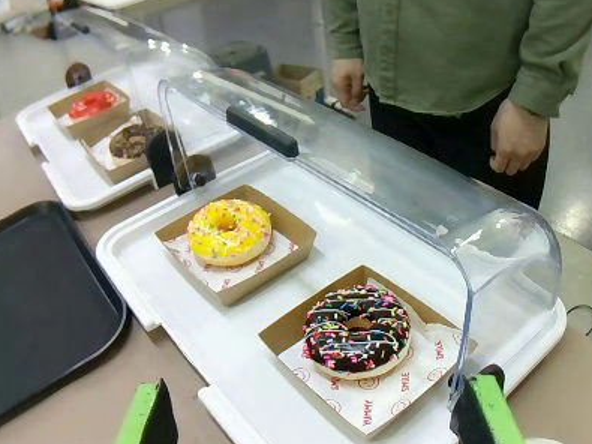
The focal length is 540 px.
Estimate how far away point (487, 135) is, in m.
0.88
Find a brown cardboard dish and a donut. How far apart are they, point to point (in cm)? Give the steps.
Brown cardboard dish: at (285, 224), depth ≈ 60.4 cm
Donut: at (358, 329), depth ≈ 45.5 cm
Offset across the image ≈ 11.9 cm
Depth offset = 60.4 - 45.5 = 14.9 cm
Straight-line distance = √(offset across the image² + depth offset²) = √(11.9² + 14.9²) = 19.1 cm
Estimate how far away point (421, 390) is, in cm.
42.3
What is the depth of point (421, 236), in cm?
33.8
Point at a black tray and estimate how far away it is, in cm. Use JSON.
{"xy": [18, 306], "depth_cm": 55.6}
